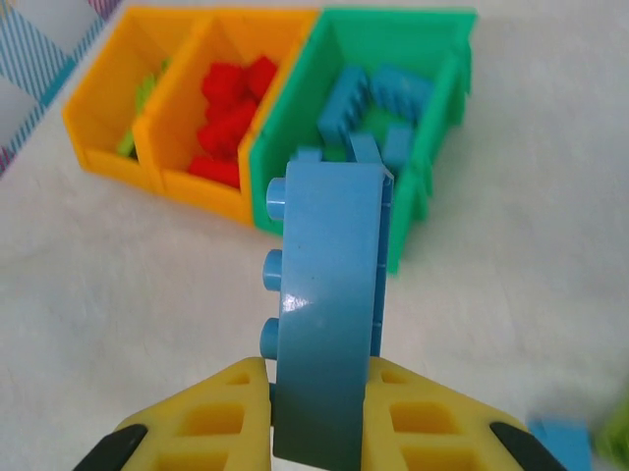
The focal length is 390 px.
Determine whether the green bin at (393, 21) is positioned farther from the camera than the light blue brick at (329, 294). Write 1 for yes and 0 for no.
1
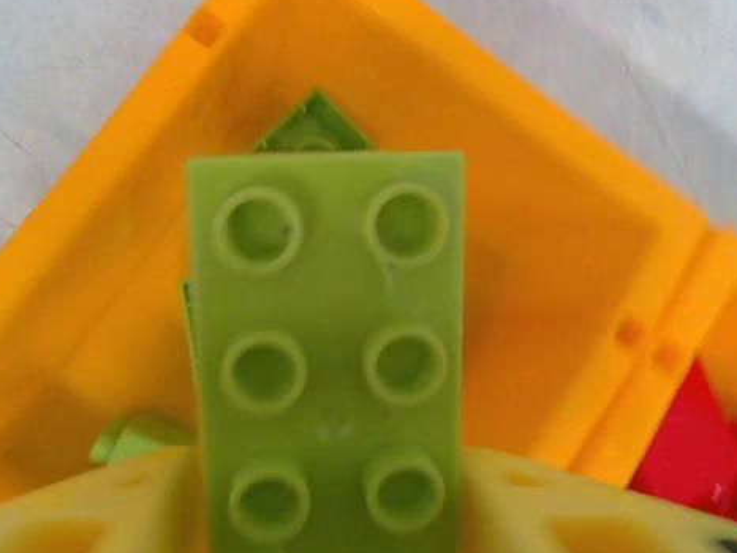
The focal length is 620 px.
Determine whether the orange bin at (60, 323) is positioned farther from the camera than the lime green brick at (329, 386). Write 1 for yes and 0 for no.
1
